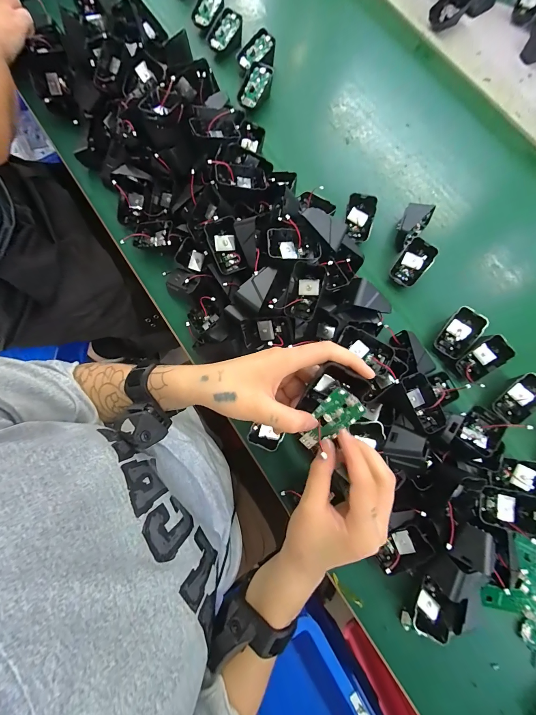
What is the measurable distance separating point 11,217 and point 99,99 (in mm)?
251

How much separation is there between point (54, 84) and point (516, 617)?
1047 millimetres

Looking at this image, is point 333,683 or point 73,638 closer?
point 73,638

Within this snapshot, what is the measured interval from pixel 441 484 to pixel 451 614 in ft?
0.49

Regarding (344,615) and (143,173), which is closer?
(143,173)

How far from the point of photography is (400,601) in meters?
0.37

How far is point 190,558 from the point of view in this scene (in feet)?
0.84

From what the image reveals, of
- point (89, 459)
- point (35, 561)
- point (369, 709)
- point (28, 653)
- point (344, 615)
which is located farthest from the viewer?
point (344, 615)

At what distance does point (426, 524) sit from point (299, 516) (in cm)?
22.8

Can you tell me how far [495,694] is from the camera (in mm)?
354

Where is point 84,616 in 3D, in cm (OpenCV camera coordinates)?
(-10.7, 15.1, 16.9)

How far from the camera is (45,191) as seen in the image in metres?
0.57

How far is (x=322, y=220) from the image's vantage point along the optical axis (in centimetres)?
37.9

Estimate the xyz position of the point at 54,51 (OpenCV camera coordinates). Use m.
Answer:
(-0.398, -0.570, 0.541)

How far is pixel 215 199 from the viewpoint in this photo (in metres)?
0.41

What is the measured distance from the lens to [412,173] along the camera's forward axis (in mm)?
507

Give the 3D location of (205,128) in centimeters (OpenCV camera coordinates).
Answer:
(-9.6, -35.2, 44.6)

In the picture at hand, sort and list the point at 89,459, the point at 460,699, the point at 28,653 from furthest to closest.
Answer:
the point at 460,699, the point at 89,459, the point at 28,653

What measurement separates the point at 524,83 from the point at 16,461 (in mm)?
943

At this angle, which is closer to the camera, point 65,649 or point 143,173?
point 65,649

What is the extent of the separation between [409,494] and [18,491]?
388mm

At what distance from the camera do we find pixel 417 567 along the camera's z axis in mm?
356

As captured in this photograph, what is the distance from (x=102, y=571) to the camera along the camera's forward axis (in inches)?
7.42
